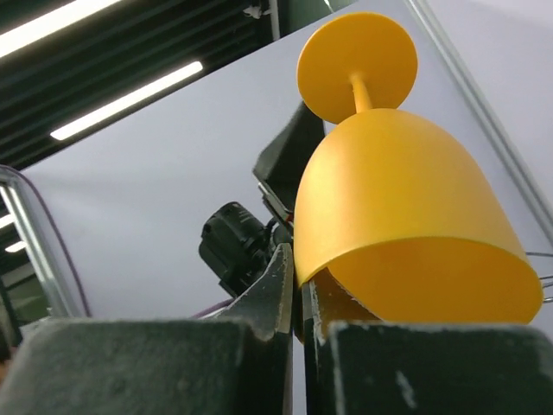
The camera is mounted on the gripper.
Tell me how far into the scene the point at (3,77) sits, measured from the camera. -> From the viewpoint of this photo, the point at (3,77) is 2116 millimetres away.
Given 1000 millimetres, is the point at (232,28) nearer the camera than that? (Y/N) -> N.
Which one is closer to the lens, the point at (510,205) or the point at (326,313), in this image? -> Of the point at (510,205) and the point at (326,313), the shallower in depth is the point at (326,313).
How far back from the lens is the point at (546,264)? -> The distance from the camera to the point at (546,264) comes out to 774 millimetres.
